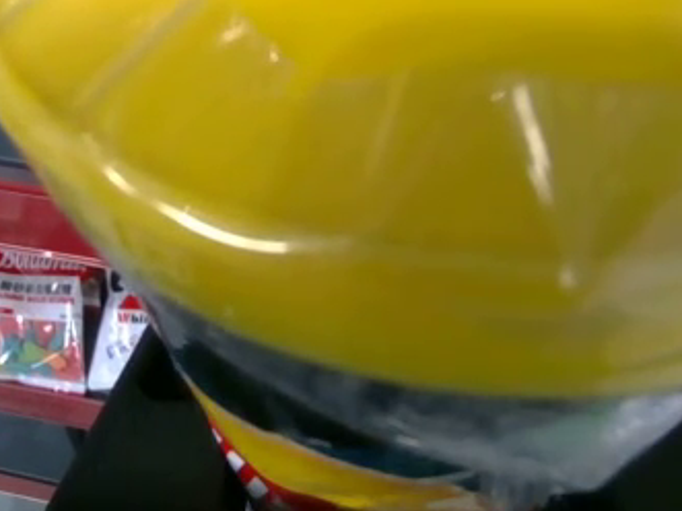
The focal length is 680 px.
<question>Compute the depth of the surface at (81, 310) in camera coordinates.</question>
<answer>approx. 71.6 cm</answer>
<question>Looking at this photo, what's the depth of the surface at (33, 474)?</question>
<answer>approx. 106.5 cm</answer>
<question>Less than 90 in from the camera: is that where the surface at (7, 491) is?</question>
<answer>yes</answer>
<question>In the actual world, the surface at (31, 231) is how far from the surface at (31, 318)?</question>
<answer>approx. 42.6 cm</answer>
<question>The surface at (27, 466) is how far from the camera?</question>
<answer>approx. 107.1 cm</answer>
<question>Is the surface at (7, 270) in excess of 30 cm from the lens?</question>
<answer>yes</answer>
